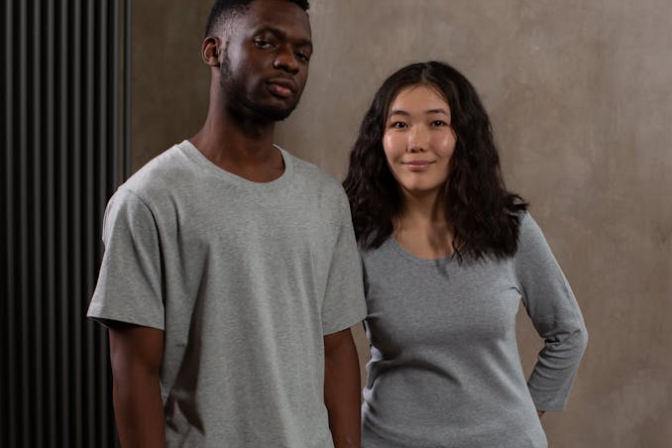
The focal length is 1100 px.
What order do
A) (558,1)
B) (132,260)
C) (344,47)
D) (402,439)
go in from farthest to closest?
(344,47)
(558,1)
(402,439)
(132,260)

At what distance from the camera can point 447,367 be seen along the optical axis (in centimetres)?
176

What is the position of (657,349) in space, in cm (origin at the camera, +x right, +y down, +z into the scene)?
(75, 29, 251)

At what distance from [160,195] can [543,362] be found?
0.85m

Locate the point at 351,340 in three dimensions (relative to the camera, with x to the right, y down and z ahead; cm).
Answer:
(2, 18, 173)

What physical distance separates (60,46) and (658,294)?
5.31 feet

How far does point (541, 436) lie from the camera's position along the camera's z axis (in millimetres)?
1826

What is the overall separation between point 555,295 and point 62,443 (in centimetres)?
153

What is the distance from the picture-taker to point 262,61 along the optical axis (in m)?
1.58

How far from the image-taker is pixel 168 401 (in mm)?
1549

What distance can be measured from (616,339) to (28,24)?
1658 mm

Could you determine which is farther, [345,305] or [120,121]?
[120,121]

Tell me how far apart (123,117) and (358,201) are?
4.44 ft

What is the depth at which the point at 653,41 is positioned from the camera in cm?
251

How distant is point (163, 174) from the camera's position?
5.06 ft

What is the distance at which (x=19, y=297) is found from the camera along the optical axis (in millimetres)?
2813

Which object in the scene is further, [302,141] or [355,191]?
[302,141]

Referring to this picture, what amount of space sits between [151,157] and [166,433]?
1818 mm

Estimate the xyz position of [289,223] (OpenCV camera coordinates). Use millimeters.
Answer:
(-66, 0, 1593)

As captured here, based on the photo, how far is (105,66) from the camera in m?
2.96

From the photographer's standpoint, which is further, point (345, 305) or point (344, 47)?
point (344, 47)

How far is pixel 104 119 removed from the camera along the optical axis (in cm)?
297

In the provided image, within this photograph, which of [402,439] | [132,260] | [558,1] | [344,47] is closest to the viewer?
[132,260]
